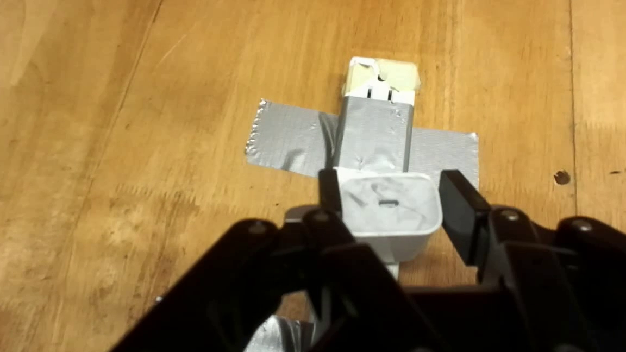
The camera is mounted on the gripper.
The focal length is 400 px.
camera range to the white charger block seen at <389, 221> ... 157 millimeters
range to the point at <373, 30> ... 296 millimeters
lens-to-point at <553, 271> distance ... 94 millimeters
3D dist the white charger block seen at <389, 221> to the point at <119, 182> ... 191 millimeters
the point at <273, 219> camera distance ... 251 millimeters
